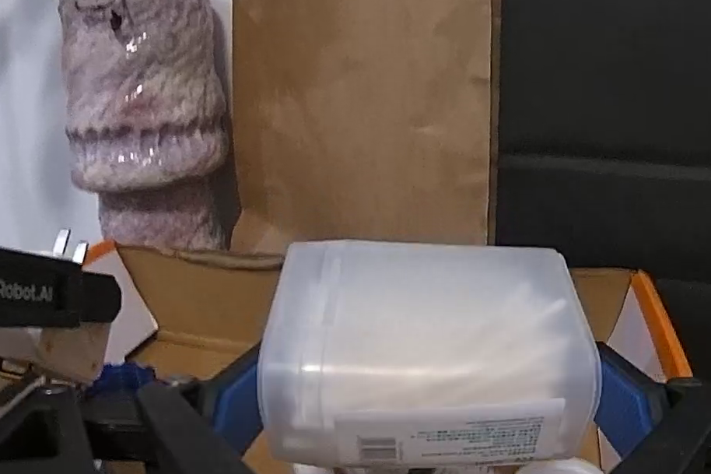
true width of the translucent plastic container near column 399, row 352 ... 7.4 cm
